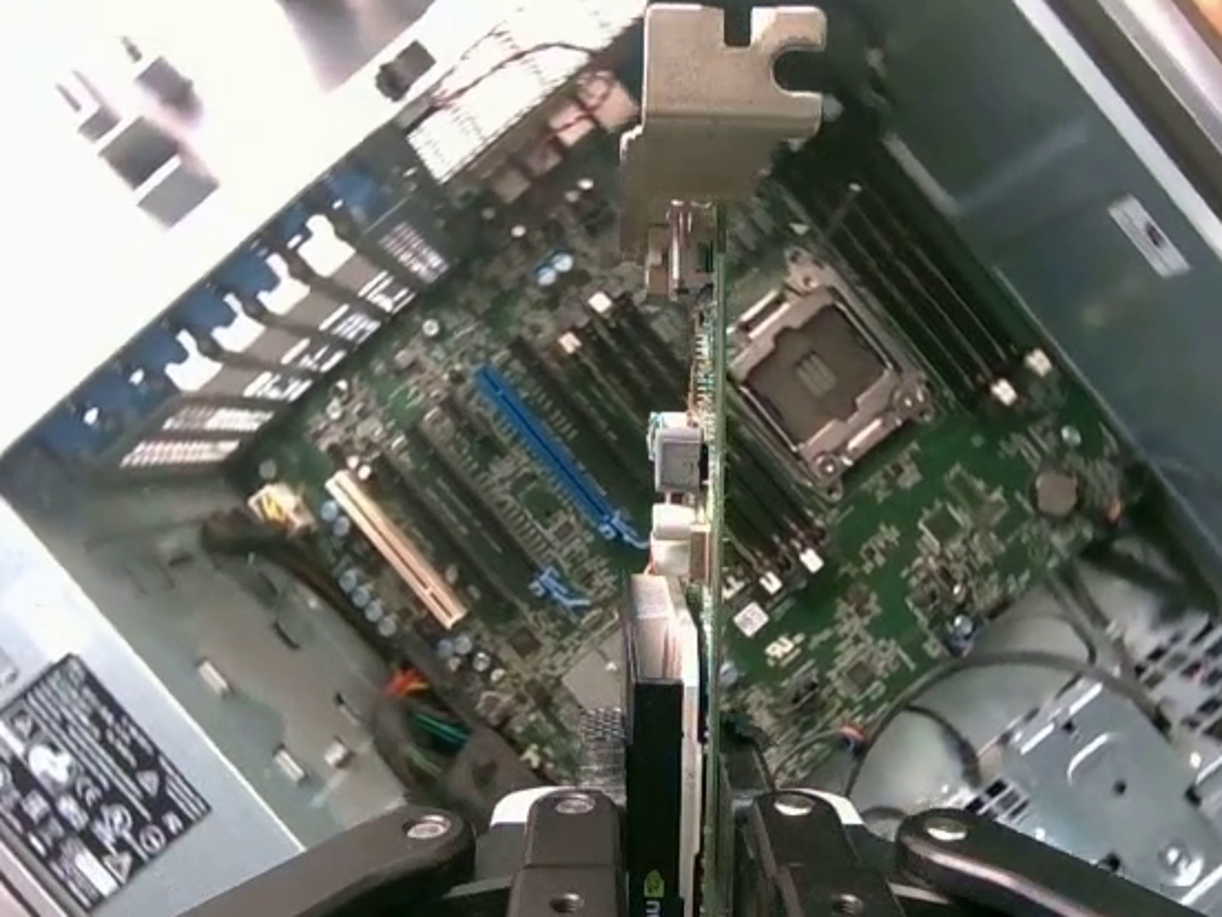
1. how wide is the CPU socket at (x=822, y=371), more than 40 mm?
yes
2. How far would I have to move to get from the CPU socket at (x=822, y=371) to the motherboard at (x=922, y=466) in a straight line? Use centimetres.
About 6.4 cm.
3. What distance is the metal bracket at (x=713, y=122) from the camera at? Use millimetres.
I'd estimate 113 mm.
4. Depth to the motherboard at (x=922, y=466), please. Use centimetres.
About 40.3 cm from the camera.
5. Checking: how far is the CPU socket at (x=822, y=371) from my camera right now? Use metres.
Roughly 0.400 m from the viewpoint.
